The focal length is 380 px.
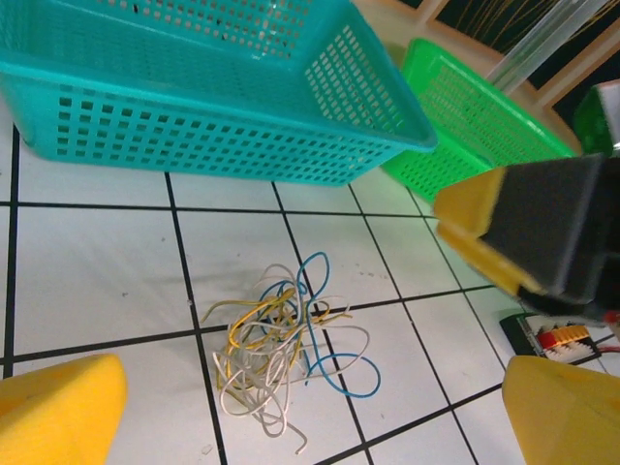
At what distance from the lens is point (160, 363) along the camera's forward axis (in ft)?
0.758

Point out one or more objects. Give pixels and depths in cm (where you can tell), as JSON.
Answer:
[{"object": "small black tray", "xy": [557, 334], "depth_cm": 42.1}, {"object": "cables", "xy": [286, 339]}]

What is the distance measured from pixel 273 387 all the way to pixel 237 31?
15.24 inches

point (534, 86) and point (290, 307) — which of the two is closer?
point (290, 307)

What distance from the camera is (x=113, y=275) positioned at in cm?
24.7

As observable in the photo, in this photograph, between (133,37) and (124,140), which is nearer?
(124,140)

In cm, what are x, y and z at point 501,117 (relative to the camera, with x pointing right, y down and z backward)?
(30.3, -18.3, -59.6)

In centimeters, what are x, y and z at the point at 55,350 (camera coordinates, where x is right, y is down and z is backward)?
(-13.9, 6.3, -20.8)

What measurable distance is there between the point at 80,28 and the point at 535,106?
28.53 inches

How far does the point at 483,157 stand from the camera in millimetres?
636

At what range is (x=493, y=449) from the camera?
321 millimetres

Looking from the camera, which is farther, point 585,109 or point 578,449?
point 585,109

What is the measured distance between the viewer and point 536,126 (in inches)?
23.38

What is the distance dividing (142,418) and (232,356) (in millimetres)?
61

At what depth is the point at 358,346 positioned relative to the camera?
31.2 cm

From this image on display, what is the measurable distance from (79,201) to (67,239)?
32 millimetres

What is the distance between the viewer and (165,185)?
30.5 cm

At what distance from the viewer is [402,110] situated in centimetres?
37.9
